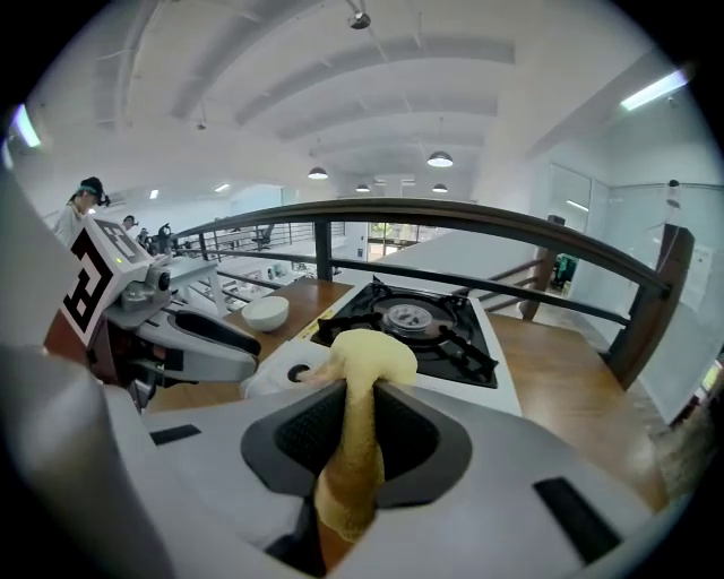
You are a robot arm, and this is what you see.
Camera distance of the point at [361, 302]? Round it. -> Close to 29 cm.
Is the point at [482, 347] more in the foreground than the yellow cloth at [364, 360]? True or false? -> False
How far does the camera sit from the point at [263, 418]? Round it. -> I'd say 5 cm.
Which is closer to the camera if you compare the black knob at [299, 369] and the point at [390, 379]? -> The point at [390, 379] is closer to the camera.
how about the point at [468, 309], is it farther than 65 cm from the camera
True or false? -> False
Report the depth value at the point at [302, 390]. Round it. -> About 9 cm.
